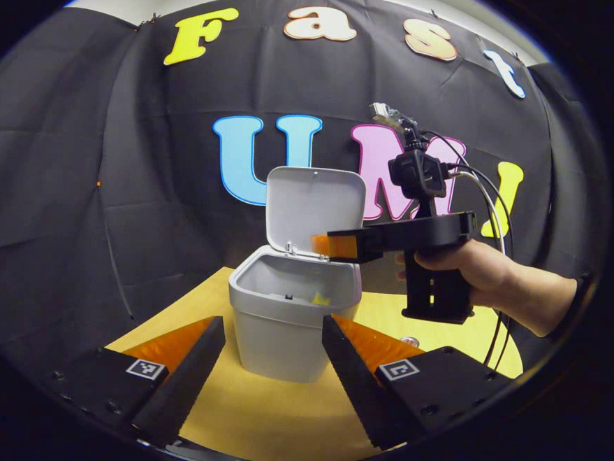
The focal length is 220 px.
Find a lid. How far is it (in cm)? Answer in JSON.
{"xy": [313, 196], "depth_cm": 42.1}
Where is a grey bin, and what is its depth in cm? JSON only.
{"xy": [286, 278], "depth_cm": 49.6}
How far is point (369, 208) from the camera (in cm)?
61.9
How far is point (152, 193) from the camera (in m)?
0.766
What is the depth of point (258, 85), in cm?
56.2
